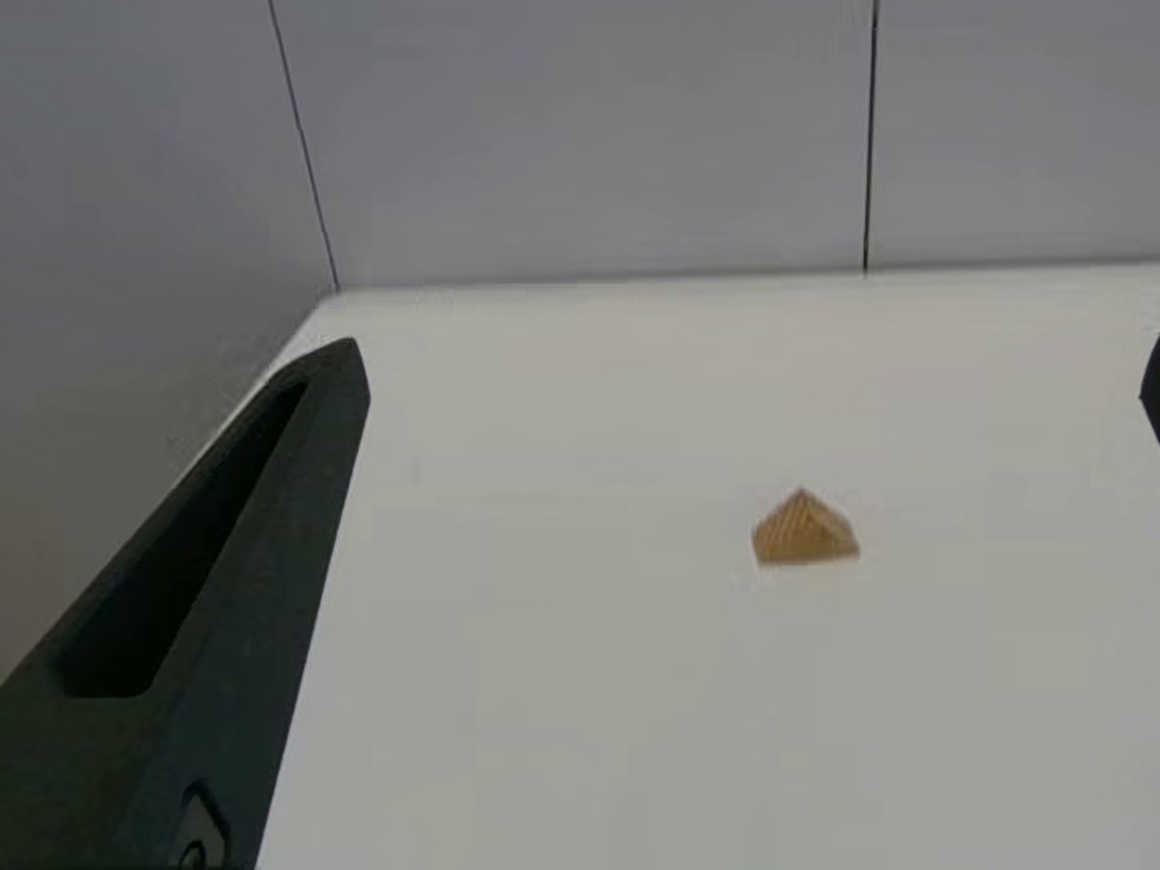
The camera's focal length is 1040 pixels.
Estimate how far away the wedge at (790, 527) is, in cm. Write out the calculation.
Real size: about 4.5 cm
Opposite edges: (756, 529), (850, 524)
Apparent size = sqrt((850 - 756)^2 + (529 - 524)^2) = 94 px
Distance = focal length * real size / apparent size = 1040 * 4.5 / 94 = 49.8 cm
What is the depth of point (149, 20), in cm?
68.1
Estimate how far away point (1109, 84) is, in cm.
68.8
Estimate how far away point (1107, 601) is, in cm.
45.1
